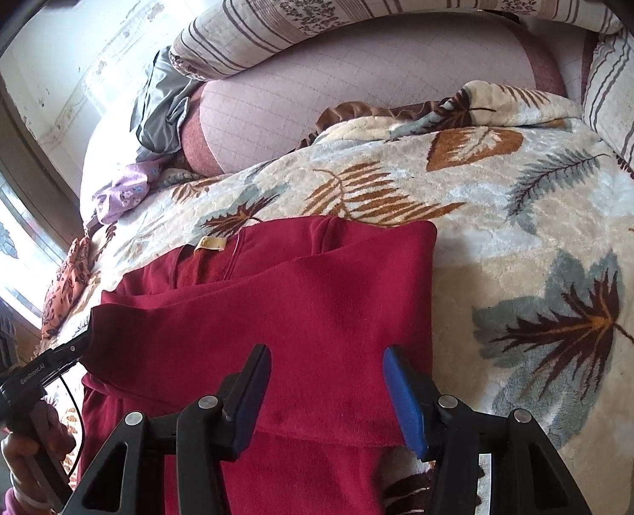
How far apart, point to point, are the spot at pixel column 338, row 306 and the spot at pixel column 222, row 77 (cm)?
47.4 cm
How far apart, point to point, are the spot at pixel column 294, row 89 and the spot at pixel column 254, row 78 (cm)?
8.6 cm
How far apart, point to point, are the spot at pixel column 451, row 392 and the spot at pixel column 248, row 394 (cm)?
11.8 cm
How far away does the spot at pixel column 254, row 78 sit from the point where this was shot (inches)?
15.3 in
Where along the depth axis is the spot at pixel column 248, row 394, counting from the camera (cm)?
7.9 cm
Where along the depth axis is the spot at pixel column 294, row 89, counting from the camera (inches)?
14.9 in
